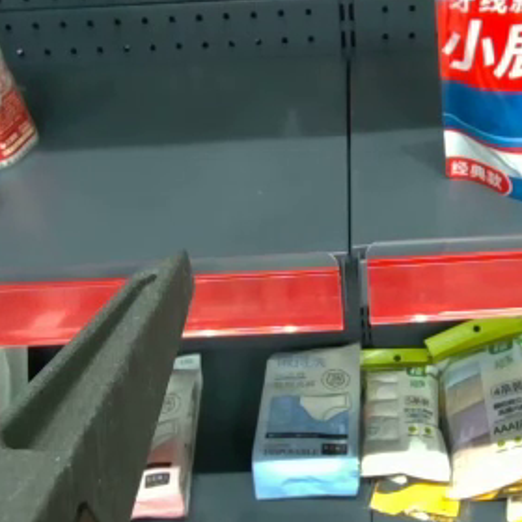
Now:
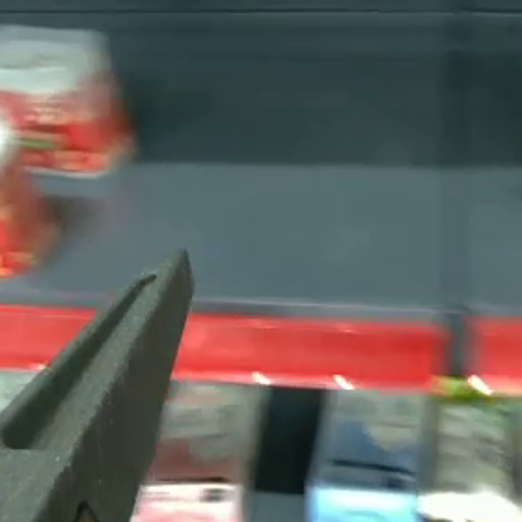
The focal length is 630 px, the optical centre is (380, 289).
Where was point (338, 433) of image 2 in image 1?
[272, 408]
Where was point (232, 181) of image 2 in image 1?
[136, 162]
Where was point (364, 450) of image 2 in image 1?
[298, 420]
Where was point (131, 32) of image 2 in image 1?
[27, 30]
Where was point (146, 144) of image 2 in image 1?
[49, 134]
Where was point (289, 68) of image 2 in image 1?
[189, 56]
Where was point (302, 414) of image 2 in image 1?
[237, 394]
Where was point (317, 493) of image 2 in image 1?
[260, 466]
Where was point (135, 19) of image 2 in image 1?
[30, 17]
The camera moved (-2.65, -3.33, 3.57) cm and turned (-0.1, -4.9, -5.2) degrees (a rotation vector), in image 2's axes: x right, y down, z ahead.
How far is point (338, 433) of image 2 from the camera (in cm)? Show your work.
In image 1: (272, 408)
Lens distortion: small
Without the rotation = (272, 408) rotated by (0.1, 4.9, 5.2) degrees = (317, 398)
Parallax in y = 398 - 433 = -35 px
Pixels from centre = 398 - 289 = 109 px
Depth = (focal length * move down - pixels from centre * move ahead) / parallax = (630 * (-3.33) - 109 * 3.57) / (-35) = (-2097.9 - 389.13) / (-35) = -2487.03 / (-35) = 71.1 cm
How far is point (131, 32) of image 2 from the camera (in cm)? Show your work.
In image 1: (27, 30)
Lens distortion: small
Without the rotation = (27, 30) rotated by (0.1, 4.9, 5.2) degrees = (118, 12)
Parallax in y = 12 - 32 = -20 px
Pixels from centre = 12 - 289 = -277 px
Depth = (focal length * move down - pixels from centre * move ahead) / parallax = (630 * (-3.33) - (-277) * 3.57) / (-20) = (-2097.9 - (-988.89)) / (-20) = -1109.01 / (-20) = 55.5 cm
